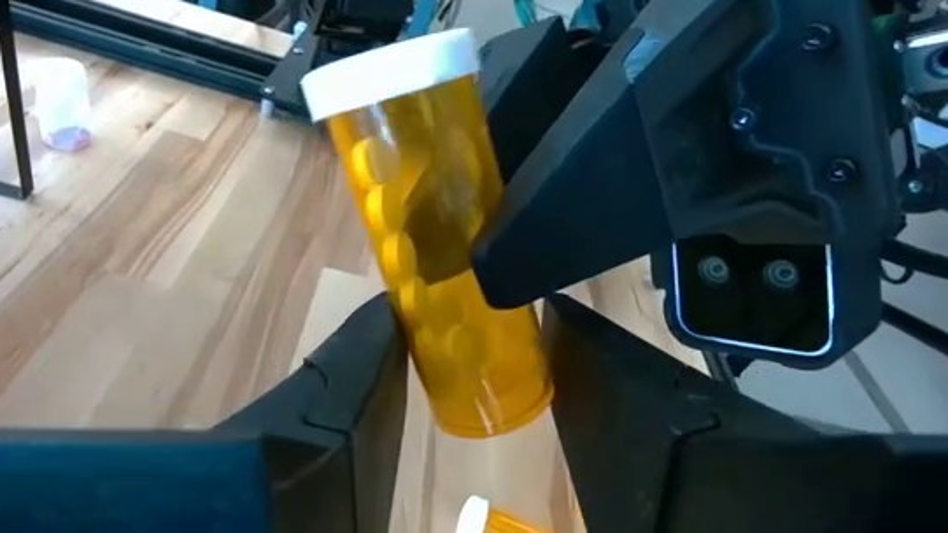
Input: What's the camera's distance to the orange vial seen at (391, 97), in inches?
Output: 3.3 in
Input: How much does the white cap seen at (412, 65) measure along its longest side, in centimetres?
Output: 2.7 cm
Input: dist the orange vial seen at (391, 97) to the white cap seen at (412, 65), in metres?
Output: 0.005 m
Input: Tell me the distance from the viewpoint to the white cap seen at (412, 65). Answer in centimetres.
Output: 8.3 cm
